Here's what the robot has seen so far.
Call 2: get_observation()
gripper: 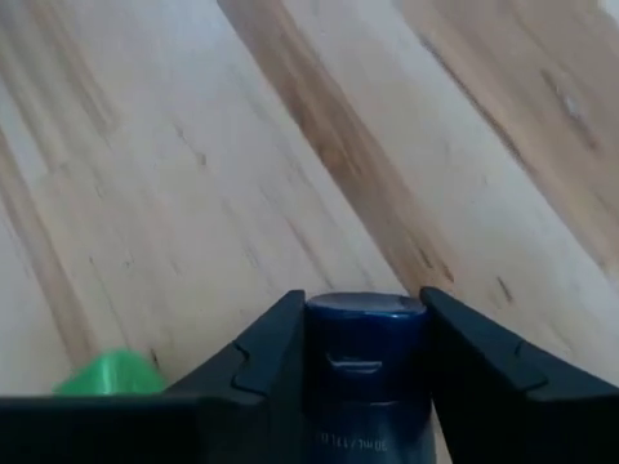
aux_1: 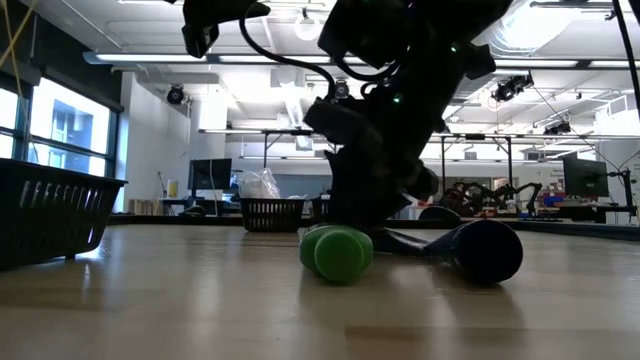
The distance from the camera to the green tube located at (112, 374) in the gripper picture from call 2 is 106 mm.
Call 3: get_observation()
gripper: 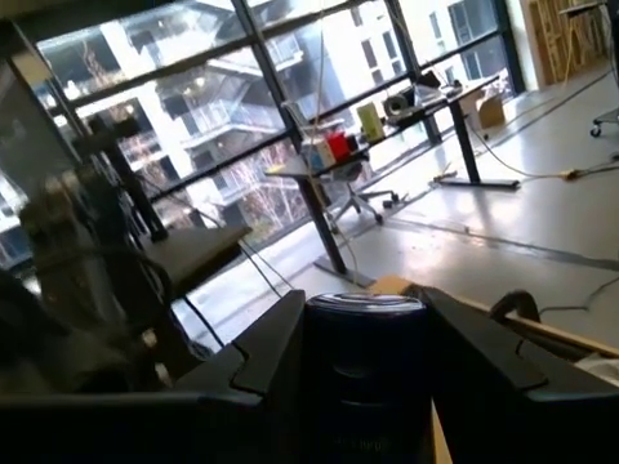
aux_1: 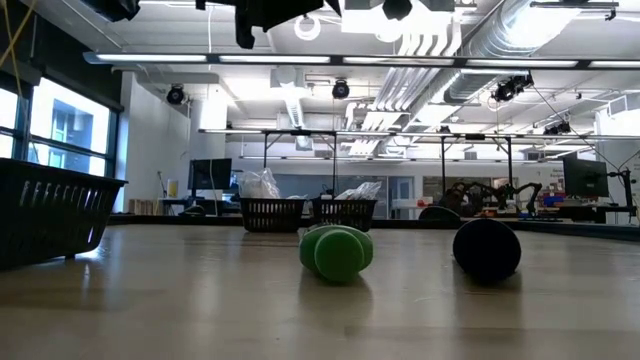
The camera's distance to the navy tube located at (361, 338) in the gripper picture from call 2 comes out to 84 mm.
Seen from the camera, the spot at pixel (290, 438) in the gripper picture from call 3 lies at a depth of 79 mm.
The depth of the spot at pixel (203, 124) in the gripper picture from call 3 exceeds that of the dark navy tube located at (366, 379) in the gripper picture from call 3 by 3381 mm.
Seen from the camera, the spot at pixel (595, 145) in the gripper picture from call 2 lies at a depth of 107 mm.
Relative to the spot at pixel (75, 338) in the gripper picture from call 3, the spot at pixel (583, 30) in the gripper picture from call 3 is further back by 4328 mm.
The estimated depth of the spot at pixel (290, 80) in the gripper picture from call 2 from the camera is 129 mm.
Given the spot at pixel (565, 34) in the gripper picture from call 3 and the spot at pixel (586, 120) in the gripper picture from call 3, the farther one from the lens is the spot at pixel (565, 34) in the gripper picture from call 3.
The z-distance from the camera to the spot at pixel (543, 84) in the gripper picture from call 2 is 112 mm.
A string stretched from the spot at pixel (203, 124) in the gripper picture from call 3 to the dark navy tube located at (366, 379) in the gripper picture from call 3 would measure 3611 mm.
